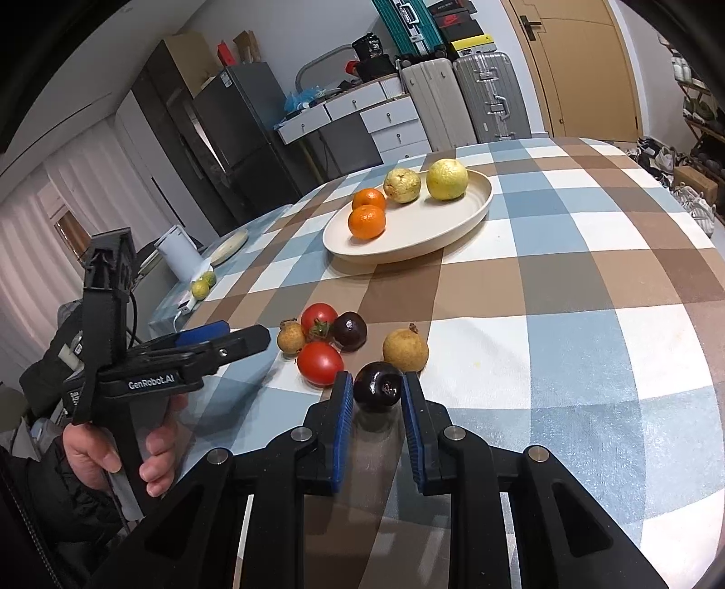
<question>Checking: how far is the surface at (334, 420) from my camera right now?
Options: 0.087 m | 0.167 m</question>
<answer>0.087 m</answer>
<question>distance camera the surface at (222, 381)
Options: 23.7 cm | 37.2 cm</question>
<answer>23.7 cm</answer>
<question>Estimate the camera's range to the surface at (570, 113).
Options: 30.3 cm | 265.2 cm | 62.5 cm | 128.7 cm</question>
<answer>128.7 cm</answer>
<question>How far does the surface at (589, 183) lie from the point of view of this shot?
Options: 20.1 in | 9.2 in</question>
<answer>9.2 in</answer>
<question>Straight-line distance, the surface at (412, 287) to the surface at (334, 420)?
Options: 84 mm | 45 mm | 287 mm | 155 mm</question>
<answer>155 mm</answer>
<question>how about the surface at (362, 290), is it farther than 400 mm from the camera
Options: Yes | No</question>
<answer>No</answer>
